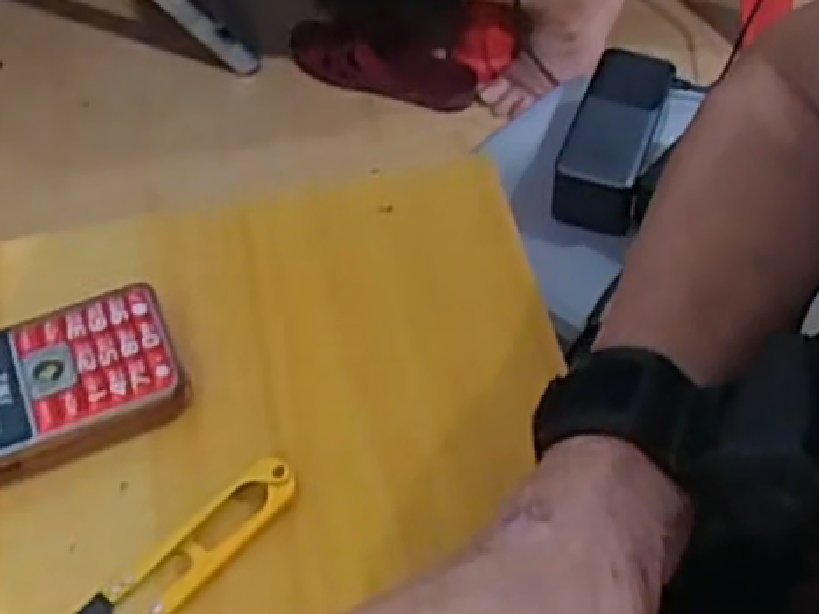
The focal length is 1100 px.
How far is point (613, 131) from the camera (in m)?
0.735
